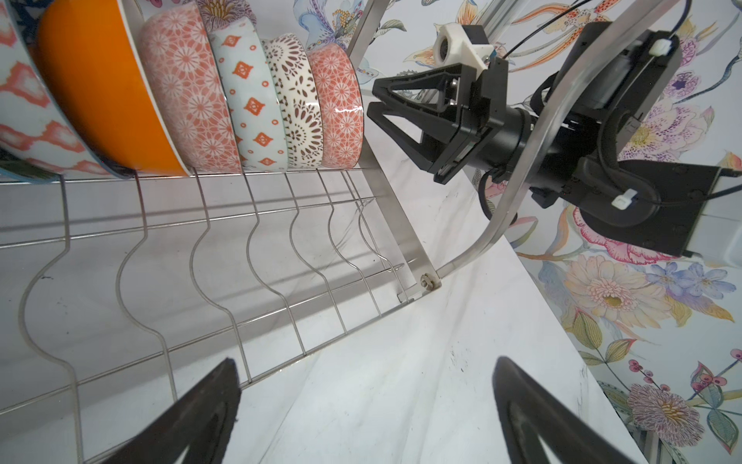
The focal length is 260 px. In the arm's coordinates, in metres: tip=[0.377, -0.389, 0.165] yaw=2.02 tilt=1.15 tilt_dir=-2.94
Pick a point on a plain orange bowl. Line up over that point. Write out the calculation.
Plain orange bowl: at (89, 57)
Spot straight below the gripper: (269, 403)
Gap right in the picture ≈ -0.148 m
Gap up in the picture ≈ 0.135 m
Picture right, in the arm's axes = (cos(yaw), sin(yaw)) = (cos(2.02), sin(2.02)) = (-0.434, 0.901)
Picture up, in the arm's axes = (-sin(yaw), cos(yaw)) = (-0.901, -0.434)
Move = gap right × picture right + gap up × picture up = -0.148 × (-0.434, 0.901) + 0.135 × (-0.901, -0.434) = (-0.057, -0.192) m
New position = tip + move = (0.377, -0.389) + (-0.057, -0.192) = (0.320, -0.581) m
Length of the move = √((-0.057)² + (-0.192)²) = 0.200 m
Lined up before the move (within 0.02 m)? 0.200 ≥ 0.02, so no
